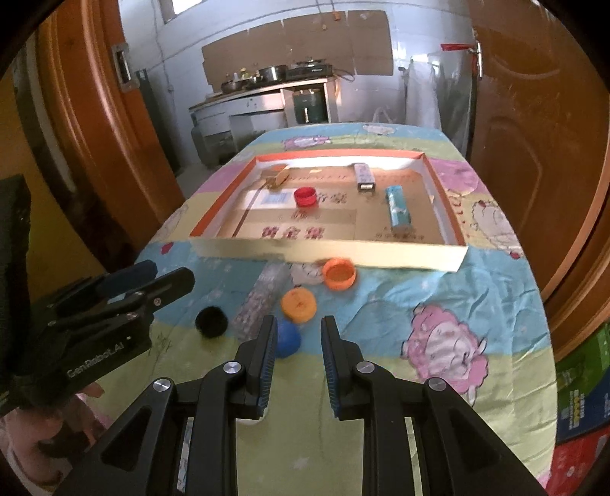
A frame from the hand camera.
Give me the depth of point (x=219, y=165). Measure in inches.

81.4

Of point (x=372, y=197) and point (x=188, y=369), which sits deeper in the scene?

point (x=372, y=197)

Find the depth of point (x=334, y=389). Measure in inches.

2.9

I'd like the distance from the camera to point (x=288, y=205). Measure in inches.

12.2

